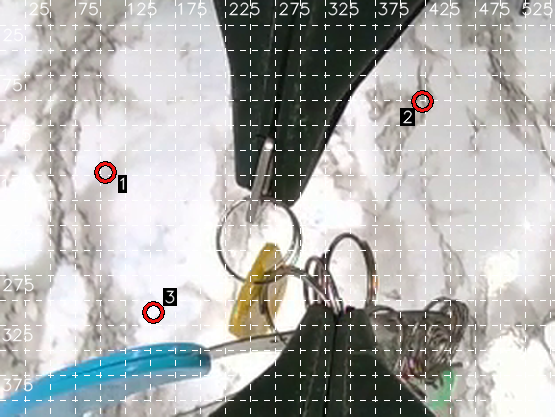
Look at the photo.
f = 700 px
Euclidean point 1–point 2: 0.206 meters.
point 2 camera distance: 0.454 meters.
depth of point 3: 0.399 meters.
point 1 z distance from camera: 0.444 meters.
